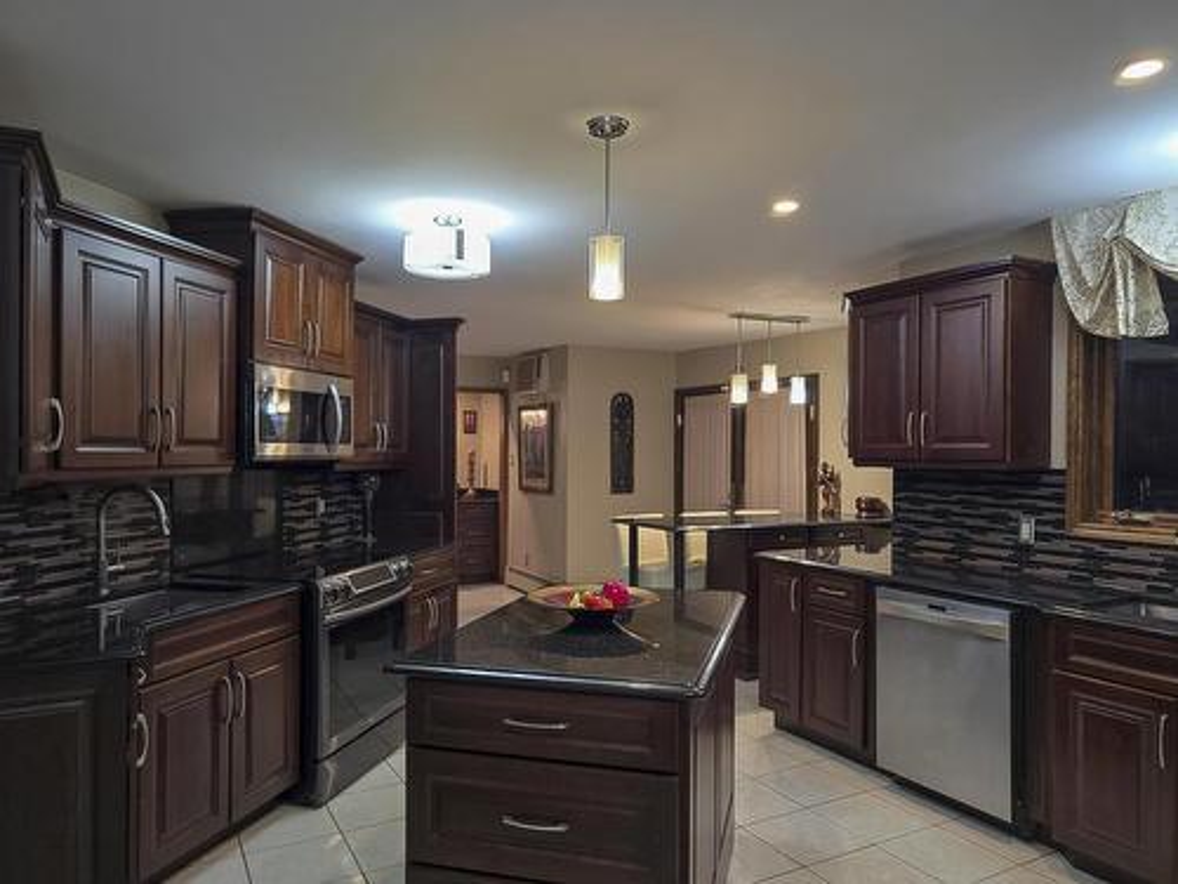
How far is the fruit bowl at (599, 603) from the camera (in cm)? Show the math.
Opposite edges: (530, 602), (655, 593)
True size ~ 37.1 cm
Apparent size = sqrt((655 - 530)**2 + (602 - 593)**2) = 125 px
Focal length ~ 790 px
Distance = focal length * true size / apparent size = 790 * 37.1 / 125 = 234.5 cm
